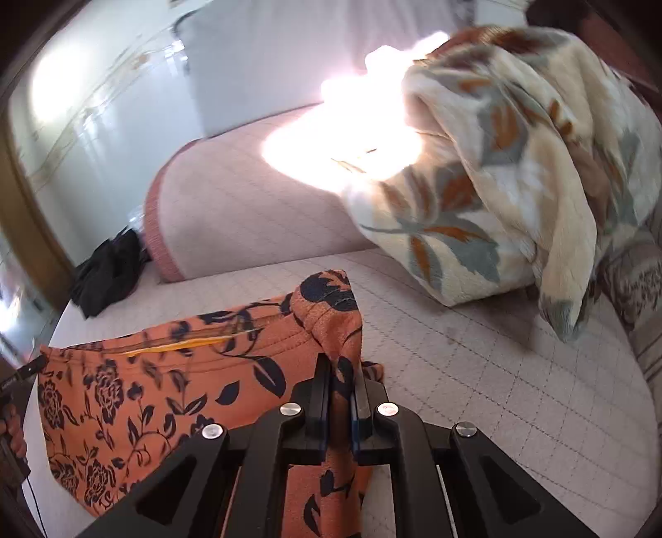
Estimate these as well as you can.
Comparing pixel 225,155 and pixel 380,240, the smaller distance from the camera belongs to pixel 380,240.
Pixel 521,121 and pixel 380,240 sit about 18.8cm from each other.
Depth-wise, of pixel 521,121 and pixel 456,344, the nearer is pixel 521,121.
